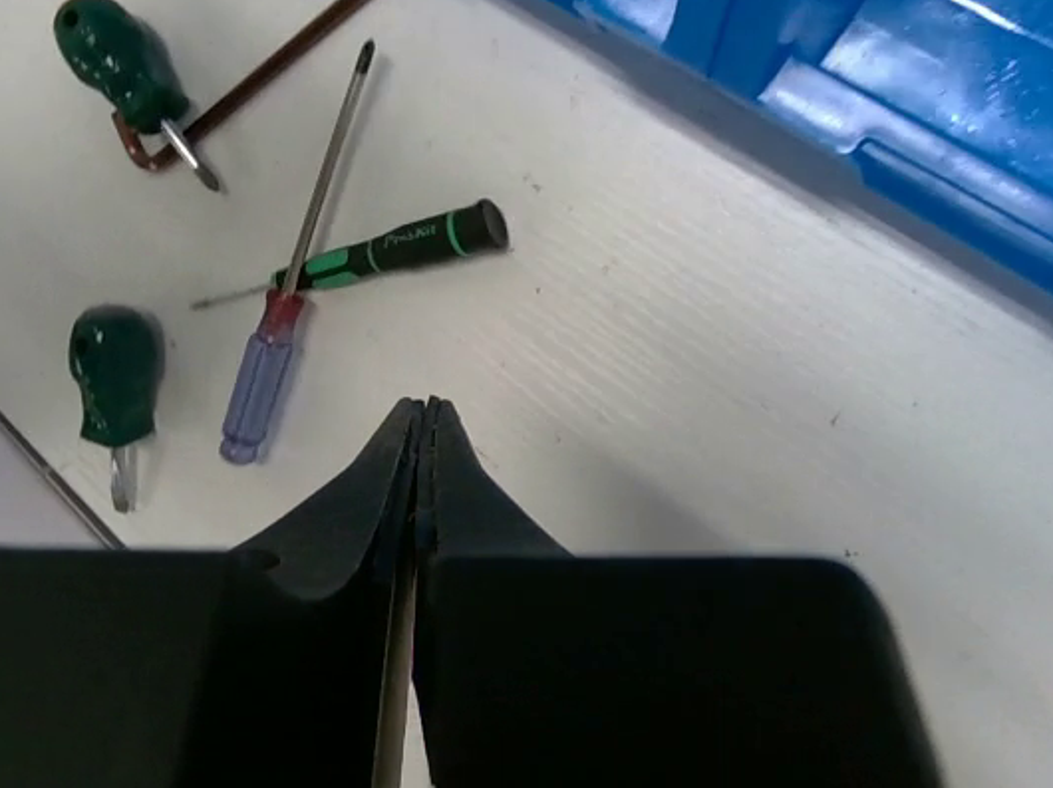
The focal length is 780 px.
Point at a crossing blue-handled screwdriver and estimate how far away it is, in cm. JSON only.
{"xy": [267, 358], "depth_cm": 30.7}
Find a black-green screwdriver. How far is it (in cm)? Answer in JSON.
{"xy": [430, 241], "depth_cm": 26.7}
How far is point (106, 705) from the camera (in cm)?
3.0
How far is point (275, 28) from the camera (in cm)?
30.5
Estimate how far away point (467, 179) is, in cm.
27.7
